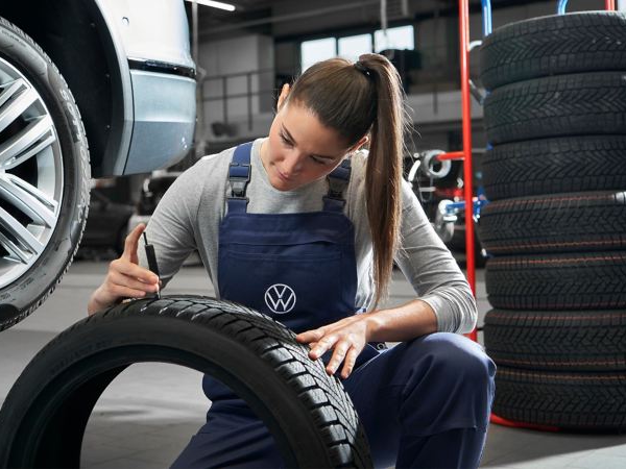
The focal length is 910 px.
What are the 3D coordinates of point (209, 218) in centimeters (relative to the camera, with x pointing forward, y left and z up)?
(159, 18, 3)

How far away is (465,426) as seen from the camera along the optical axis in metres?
1.41

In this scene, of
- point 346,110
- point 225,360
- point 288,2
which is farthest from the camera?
point 288,2

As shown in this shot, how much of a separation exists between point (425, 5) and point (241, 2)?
324 centimetres

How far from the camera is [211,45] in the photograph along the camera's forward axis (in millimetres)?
17145

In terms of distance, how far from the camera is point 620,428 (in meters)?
2.72

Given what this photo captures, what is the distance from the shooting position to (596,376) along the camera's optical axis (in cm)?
269

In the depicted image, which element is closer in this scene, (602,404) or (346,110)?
(346,110)

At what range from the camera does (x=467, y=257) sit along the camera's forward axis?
3270 mm

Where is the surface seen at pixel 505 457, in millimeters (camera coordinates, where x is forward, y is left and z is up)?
(2444, -510, -591)

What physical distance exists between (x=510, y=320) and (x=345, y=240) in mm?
1367

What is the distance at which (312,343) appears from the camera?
4.16 feet

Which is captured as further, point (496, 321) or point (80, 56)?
point (496, 321)

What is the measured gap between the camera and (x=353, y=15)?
15.4 metres

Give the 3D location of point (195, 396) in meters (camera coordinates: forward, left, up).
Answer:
(3.24, 0.42, -0.58)

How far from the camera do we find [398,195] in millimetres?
1483

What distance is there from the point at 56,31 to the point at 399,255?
1014 mm

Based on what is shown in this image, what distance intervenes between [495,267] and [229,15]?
1422 cm

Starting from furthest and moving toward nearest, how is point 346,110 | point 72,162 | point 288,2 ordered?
point 288,2, point 72,162, point 346,110

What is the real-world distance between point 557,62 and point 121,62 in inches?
51.6

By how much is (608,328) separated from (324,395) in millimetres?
1760

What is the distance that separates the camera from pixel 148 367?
12.7 feet

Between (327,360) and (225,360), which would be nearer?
(225,360)
